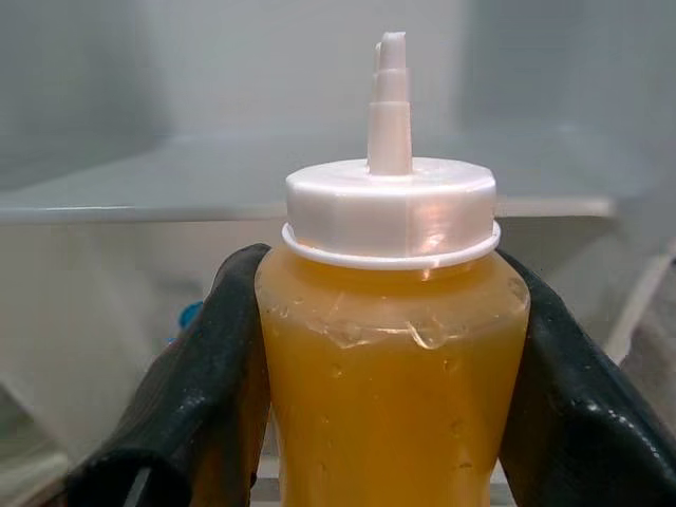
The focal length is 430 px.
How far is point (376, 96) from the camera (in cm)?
6.1
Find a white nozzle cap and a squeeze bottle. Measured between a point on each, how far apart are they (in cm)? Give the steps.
White nozzle cap: at (393, 210), depth ≈ 5.7 cm
Squeeze bottle: at (395, 312), depth ≈ 5.7 cm
Offset in the image plane ≈ 1.4 cm
Depth offset = 5.7 - 5.7 = 0.0 cm
Distance = √(offset in the image plane² + depth offset²) = √(1.4² + 0.0²) = 1.4 cm
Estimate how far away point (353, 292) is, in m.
0.060
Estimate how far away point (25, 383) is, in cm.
28.6
